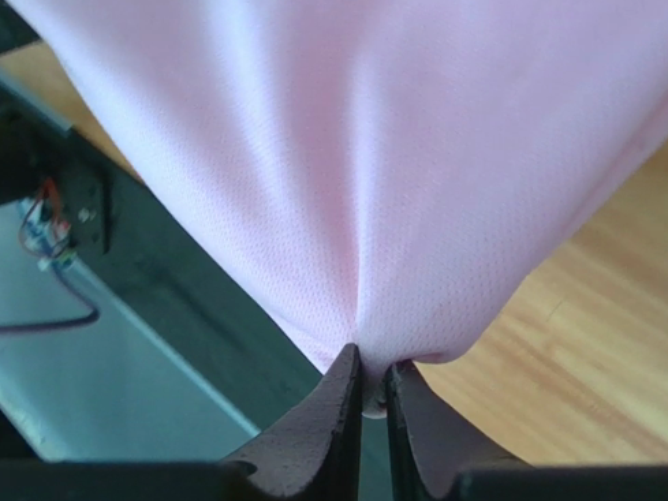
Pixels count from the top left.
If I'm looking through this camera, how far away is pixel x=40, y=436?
approx. 83.5cm
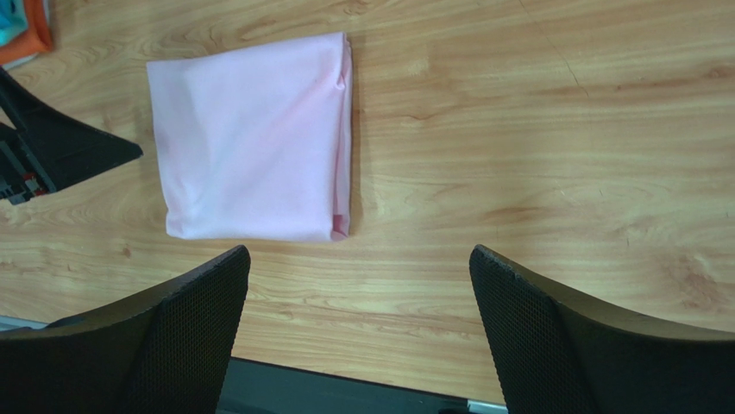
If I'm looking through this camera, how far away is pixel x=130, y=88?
approx. 47.3cm
